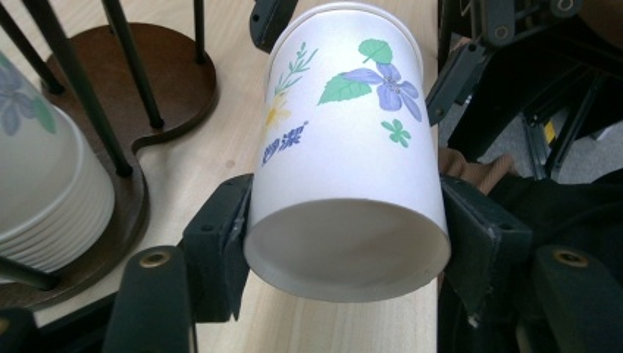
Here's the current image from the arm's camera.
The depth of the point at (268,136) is 3 inches.
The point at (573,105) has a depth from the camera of 45 inches.
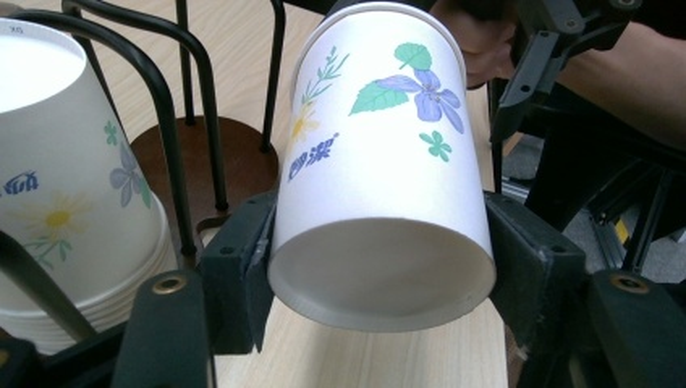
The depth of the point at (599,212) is 52 inches.
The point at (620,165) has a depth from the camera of 16 inches.
